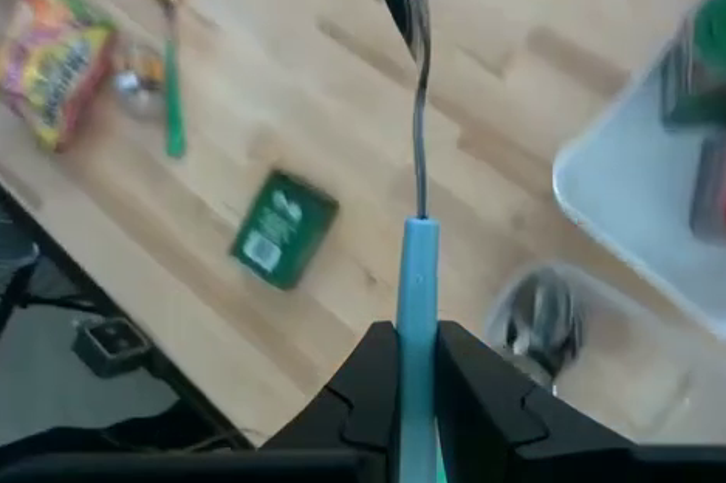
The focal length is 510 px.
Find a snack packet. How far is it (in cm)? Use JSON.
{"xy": [44, 73], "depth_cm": 45.5}
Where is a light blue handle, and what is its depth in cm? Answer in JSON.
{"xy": [418, 262], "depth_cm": 9.8}
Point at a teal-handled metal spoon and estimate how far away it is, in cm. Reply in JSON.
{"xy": [178, 143], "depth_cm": 45.9}
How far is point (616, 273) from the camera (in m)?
0.34
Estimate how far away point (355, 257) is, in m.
0.40
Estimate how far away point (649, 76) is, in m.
0.33
